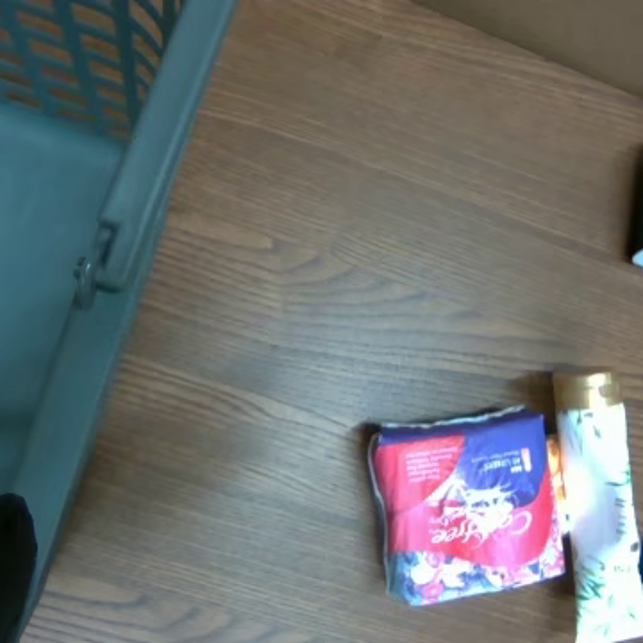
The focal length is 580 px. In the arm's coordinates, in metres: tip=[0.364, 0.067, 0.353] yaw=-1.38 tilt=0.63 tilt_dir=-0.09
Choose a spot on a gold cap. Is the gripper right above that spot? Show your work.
Gold cap: pixel (584, 390)
Where the gripper would land: (230, 434)
Error right in the picture ≈ 0.262 m
Error up in the picture ≈ 0.038 m
Picture right, in the arm's axes = (cos(yaw), sin(yaw)) = (cos(-1.38), sin(-1.38)) = (0.190, -0.982)
Picture up, in the arm's axes = (-sin(yaw), cos(yaw)) = (0.982, 0.190)
Move = error right × picture right + error up × picture up = 0.262 × (0.190, -0.982) + 0.038 × (0.982, 0.190) = (0.087, -0.250) m
New position = tip + move = (0.364, 0.067) + (0.087, -0.250) = (0.451, -0.183) m
Distance to move = √(0.087² + (-0.250)²) = 0.265 m
Lined up (within 0.02 m)? 0.265 ≥ 0.02, so no
